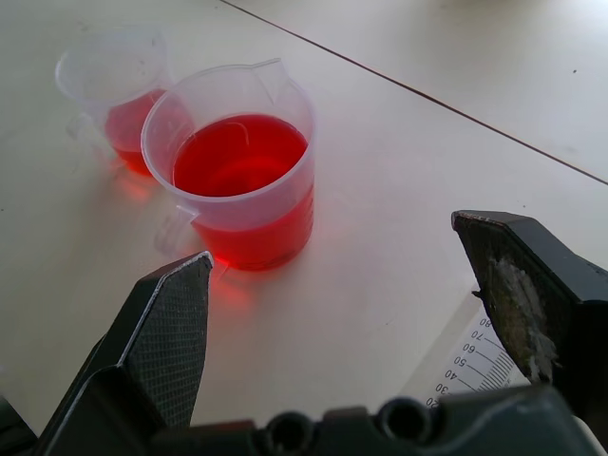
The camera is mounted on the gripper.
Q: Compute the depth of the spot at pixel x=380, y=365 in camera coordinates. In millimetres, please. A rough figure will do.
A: 226 mm from the camera.
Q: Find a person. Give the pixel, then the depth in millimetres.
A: There isn't a person in this view.
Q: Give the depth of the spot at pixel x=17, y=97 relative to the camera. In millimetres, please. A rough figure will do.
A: Estimated at 331 mm.
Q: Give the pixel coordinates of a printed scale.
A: x=475, y=365
